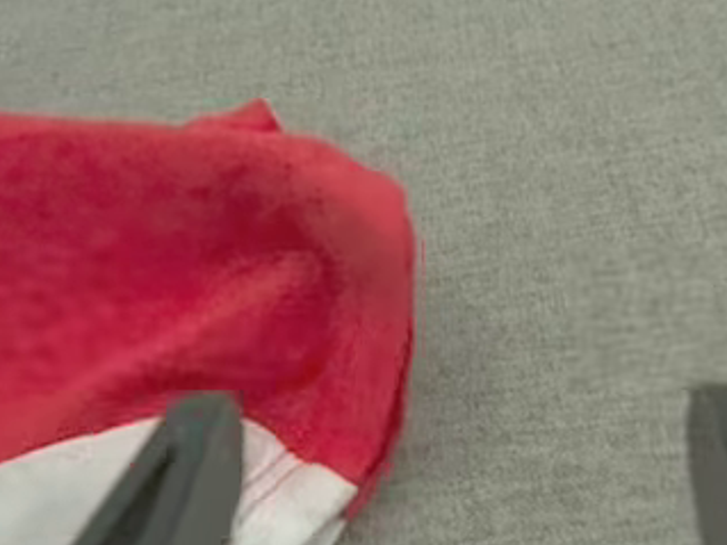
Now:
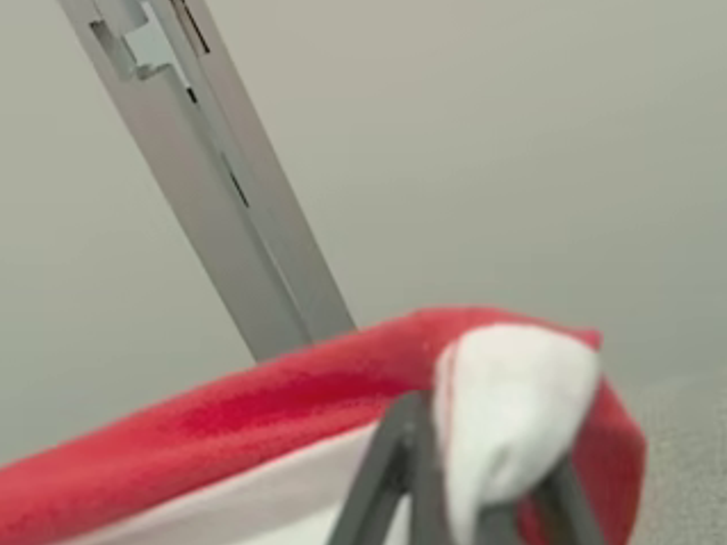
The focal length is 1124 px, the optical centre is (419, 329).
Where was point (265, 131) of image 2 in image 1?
out of view
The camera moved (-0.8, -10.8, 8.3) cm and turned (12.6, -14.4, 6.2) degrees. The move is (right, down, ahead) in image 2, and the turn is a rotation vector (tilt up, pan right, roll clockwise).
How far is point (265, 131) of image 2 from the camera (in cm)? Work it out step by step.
In image 1: out of view, so can't triangulate
Depth by eye ≈ 63.6 cm
